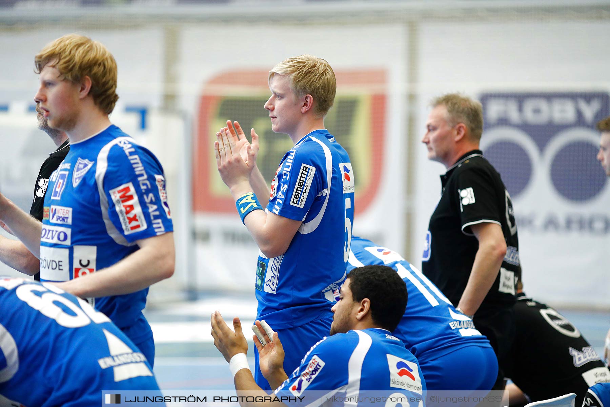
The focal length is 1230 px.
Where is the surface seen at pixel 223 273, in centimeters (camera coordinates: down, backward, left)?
(132, -2323, 155)

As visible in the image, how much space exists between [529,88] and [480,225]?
14235 mm

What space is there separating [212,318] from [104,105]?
1174mm

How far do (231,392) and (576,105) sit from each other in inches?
442

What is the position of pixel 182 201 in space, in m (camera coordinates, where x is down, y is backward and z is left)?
(-0.03, -23.58, 2.36)

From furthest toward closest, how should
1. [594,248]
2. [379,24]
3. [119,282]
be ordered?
[379,24] > [594,248] > [119,282]

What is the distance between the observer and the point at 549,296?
816 inches

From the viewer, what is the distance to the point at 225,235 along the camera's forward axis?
23297 mm

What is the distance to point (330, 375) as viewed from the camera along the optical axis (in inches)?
198

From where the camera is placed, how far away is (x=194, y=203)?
23.9 metres

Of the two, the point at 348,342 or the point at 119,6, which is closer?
the point at 348,342

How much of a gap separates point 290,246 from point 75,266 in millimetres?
1278

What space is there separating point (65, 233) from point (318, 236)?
55.2 inches

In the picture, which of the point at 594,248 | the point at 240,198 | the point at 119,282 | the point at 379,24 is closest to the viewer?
the point at 119,282

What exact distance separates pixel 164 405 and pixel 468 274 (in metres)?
3.81

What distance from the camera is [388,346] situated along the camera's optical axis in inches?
205

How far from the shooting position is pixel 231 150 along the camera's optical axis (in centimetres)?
583

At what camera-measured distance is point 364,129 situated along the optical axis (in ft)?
76.5

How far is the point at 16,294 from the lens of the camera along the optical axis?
3.95 metres

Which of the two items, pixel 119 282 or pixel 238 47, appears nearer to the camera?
pixel 119 282

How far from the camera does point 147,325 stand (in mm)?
5164

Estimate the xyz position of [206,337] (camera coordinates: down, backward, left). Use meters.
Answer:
(1.83, -16.81, 1.35)

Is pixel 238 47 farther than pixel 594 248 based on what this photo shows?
Yes
